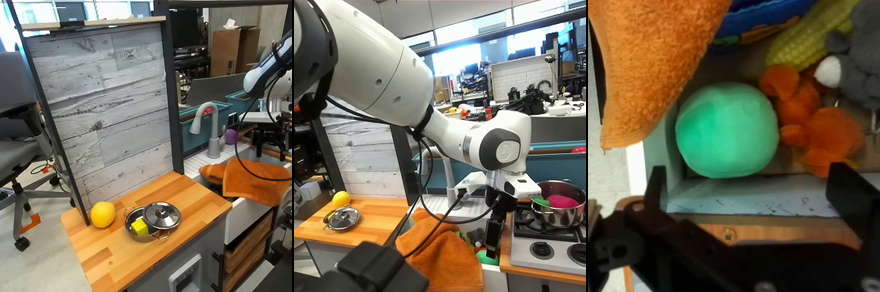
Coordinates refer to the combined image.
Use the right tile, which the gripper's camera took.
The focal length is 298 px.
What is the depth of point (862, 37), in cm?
17.4
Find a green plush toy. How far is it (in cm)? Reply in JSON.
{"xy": [727, 129], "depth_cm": 17.6}
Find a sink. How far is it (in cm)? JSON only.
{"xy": [742, 198], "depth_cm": 18.2}
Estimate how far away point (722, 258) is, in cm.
7.9
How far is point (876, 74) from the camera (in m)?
0.175
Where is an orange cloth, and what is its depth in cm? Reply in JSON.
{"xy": [653, 68], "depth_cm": 13.2}
